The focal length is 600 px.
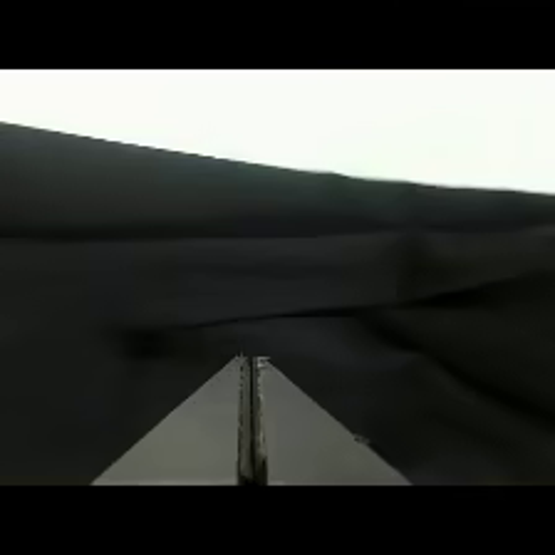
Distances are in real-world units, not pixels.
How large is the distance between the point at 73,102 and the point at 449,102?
225mm

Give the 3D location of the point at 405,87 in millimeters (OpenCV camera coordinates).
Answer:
(84, -115, 342)

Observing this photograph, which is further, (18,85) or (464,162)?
(464,162)

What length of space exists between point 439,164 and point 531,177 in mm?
88

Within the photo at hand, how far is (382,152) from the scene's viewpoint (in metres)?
0.338

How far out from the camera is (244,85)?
292 millimetres

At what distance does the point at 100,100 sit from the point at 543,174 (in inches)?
12.10

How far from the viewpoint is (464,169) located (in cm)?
37.3

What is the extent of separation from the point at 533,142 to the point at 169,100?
262 mm

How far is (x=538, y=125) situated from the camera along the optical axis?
1.323ft

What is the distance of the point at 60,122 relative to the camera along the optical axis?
0.249m

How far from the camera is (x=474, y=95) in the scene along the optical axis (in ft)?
1.215

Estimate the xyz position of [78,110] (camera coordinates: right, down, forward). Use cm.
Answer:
(-7.7, -7.5, 25.3)

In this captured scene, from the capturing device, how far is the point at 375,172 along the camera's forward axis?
1.104 feet

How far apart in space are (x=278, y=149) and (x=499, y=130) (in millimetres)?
169

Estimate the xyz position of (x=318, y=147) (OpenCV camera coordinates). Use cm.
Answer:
(3.2, -7.4, 31.6)

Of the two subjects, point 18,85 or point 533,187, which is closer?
point 18,85

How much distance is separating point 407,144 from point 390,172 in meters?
0.021

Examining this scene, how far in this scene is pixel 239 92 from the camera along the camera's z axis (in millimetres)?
291

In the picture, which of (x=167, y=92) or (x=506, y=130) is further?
(x=506, y=130)

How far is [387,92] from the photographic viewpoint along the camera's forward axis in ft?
1.103
